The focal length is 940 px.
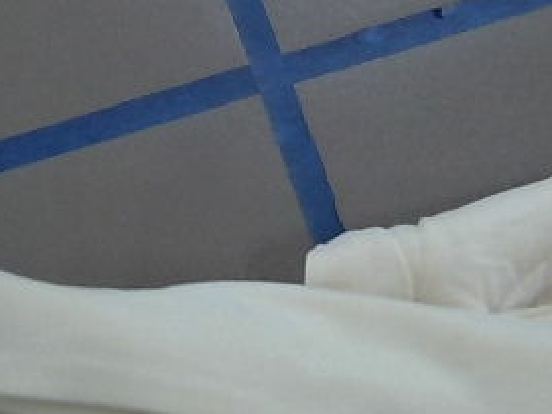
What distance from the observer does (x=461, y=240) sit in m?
0.240

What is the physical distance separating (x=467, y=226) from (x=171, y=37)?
4.05 inches

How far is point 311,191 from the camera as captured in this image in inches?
10.35

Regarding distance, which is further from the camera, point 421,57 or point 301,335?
point 421,57

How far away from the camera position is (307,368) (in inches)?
7.32

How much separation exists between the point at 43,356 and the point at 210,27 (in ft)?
0.445

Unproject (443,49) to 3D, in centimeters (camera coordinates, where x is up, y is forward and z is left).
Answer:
(4.6, 27.7, -4.8)

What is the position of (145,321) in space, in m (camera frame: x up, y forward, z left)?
(-0.022, 0.179, 0.025)

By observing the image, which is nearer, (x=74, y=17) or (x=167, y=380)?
(x=167, y=380)

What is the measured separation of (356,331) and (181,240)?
79 millimetres

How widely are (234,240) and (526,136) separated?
8.7 centimetres

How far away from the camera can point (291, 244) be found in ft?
0.848

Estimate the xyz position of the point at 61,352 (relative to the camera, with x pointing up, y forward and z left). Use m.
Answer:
(-0.027, 0.173, 0.040)

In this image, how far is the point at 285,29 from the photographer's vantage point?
0.278 metres

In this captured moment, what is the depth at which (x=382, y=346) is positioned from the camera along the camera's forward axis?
0.194 metres

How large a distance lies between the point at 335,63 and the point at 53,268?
0.328 ft

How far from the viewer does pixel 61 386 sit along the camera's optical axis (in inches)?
6.74

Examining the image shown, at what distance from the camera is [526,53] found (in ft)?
0.908

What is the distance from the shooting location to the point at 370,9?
281 millimetres

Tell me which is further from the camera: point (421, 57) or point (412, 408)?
point (421, 57)

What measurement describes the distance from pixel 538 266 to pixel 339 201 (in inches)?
2.15
